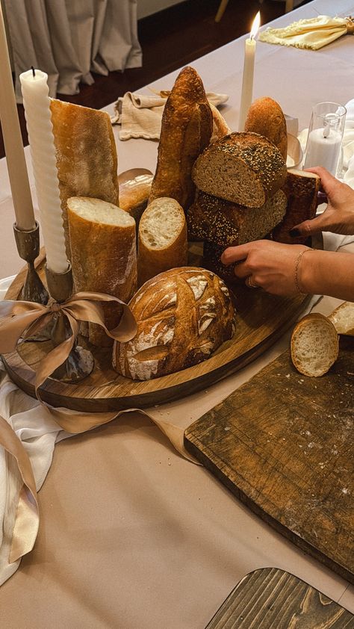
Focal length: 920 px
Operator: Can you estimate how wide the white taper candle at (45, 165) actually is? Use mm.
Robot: Around 24 mm.
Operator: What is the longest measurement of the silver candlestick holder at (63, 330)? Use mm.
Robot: Around 145 mm.
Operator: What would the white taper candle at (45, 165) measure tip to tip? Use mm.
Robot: Around 214 mm.
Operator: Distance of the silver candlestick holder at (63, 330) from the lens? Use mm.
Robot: Around 1112 mm.
